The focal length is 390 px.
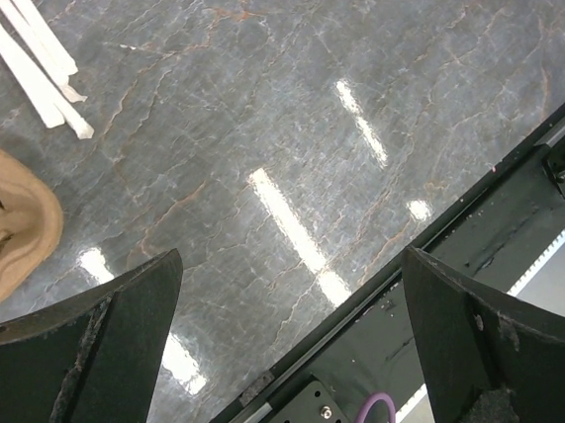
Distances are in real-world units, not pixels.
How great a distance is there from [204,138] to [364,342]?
26.8cm

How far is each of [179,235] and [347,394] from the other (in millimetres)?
241

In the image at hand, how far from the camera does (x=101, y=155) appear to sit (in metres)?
0.333

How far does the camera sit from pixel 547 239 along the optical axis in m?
0.507

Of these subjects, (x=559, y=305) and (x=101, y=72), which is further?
(x=559, y=305)

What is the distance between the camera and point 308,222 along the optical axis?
1.297 feet

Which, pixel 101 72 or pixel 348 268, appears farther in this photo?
pixel 348 268

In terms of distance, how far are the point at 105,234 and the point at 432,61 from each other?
0.402 meters

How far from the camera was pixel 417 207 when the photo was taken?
1.446 feet

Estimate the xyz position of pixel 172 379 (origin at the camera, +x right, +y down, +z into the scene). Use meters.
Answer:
(-0.098, 0.150, 0.349)

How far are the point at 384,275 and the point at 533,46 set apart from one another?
382mm

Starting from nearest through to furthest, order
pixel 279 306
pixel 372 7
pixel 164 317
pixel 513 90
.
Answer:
pixel 164 317 < pixel 279 306 < pixel 372 7 < pixel 513 90

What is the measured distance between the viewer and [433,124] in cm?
45.0

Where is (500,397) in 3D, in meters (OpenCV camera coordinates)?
(0.044, 0.038, 0.077)

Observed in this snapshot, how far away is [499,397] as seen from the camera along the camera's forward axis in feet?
0.254

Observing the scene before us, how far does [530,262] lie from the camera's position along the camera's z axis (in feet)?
1.627

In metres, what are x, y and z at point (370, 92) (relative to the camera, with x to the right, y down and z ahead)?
(0.097, -0.131, 0.423)

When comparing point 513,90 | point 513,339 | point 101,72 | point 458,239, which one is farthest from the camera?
point 513,90

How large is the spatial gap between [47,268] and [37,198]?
0.080 meters

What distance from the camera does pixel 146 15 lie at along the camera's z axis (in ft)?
1.138

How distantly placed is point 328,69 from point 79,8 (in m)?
0.233

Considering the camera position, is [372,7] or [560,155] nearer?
[372,7]

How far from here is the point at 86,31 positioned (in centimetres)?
33.1
